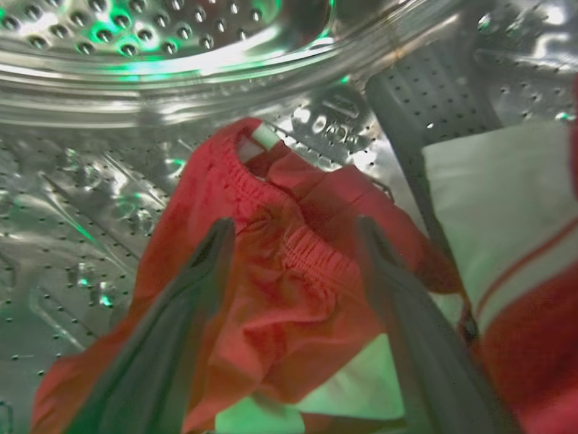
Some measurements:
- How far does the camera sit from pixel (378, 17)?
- 219 mm
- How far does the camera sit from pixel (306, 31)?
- 229 mm
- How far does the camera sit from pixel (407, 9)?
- 211 mm
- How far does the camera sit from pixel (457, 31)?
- 208 mm
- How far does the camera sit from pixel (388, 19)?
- 219 mm
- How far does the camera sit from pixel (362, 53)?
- 233 mm
